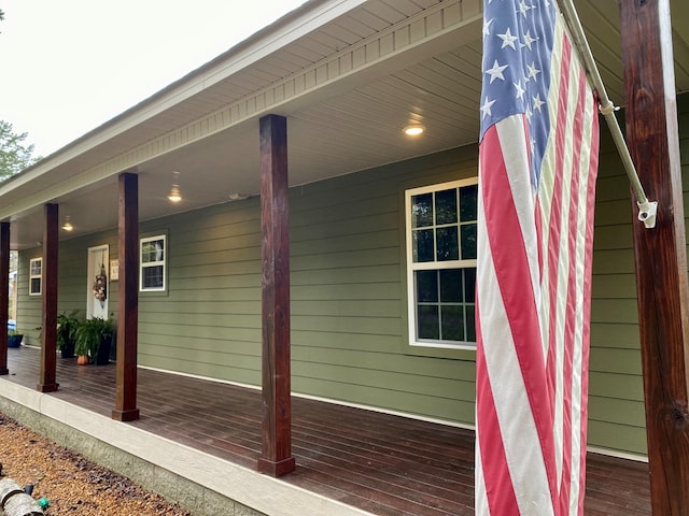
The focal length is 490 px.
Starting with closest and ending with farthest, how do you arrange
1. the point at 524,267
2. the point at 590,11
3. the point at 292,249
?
the point at 524,267 → the point at 590,11 → the point at 292,249

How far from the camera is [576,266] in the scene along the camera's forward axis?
1158mm

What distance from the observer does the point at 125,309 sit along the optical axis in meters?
4.59

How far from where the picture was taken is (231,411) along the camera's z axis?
482 centimetres

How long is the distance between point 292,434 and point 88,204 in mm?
4572

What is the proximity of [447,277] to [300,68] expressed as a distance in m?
2.18

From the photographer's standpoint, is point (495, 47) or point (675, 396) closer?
point (495, 47)

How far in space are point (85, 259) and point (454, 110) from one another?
918 centimetres

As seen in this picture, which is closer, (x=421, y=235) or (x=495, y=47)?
(x=495, y=47)

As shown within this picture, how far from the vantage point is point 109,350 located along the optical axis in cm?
845

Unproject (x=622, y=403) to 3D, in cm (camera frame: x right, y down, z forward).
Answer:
(186, 97, 326)

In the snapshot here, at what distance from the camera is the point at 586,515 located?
2.48m

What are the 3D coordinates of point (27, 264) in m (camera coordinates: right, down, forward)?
(-8.24, 0.18, 12.70)

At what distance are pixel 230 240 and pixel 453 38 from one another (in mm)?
4729

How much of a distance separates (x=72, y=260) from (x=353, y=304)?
327 inches

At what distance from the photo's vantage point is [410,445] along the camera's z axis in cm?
363

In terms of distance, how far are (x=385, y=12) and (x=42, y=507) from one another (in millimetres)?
4278

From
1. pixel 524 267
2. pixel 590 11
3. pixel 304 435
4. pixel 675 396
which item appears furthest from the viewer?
pixel 304 435

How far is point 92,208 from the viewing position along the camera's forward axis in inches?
271

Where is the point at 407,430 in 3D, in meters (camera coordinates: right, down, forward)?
(0.52, 1.42, 4.02)

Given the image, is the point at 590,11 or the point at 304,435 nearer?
the point at 590,11

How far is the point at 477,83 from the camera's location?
9.43 ft

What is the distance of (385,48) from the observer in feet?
8.07
